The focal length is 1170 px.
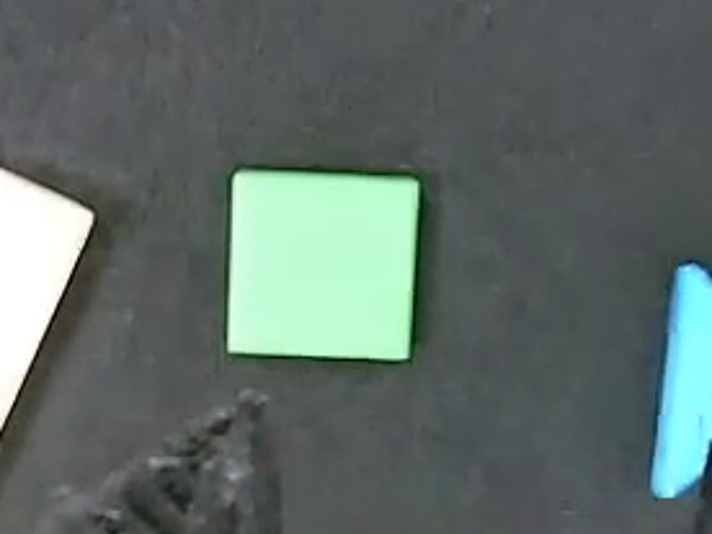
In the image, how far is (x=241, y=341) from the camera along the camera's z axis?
9.03 inches

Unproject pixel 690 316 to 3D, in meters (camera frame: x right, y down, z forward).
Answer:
(0.066, 0.010, 0.233)

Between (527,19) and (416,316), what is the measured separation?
2.47 inches

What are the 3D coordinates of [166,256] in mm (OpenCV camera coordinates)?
(-38, -2, 234)

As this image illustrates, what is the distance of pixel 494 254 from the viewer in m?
0.237

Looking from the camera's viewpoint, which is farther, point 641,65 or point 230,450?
point 641,65

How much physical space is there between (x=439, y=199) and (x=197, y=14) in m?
0.060

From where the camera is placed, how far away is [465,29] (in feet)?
0.747

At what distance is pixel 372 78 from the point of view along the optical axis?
0.228 meters

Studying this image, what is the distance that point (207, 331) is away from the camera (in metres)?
0.237

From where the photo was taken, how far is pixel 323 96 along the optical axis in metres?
0.229

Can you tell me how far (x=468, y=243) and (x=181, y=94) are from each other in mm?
64

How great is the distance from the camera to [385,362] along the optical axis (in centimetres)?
24.0

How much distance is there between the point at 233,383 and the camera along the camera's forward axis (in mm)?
239

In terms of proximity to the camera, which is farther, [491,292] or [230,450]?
[491,292]

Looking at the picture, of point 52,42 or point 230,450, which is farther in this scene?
point 52,42

